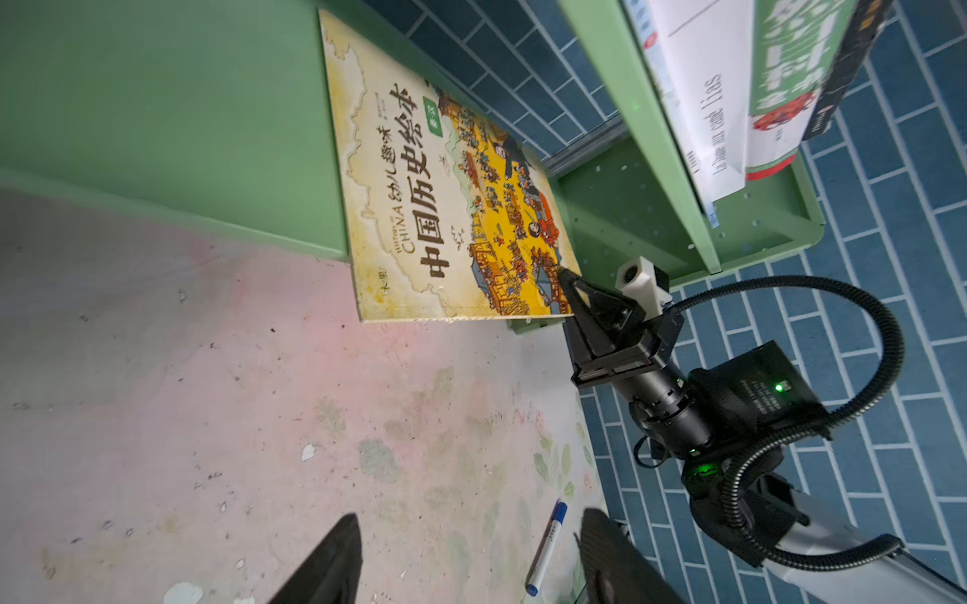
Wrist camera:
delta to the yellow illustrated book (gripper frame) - left by 5 millimetres, then up by 39 millimetres, then forward by 158 millimetres
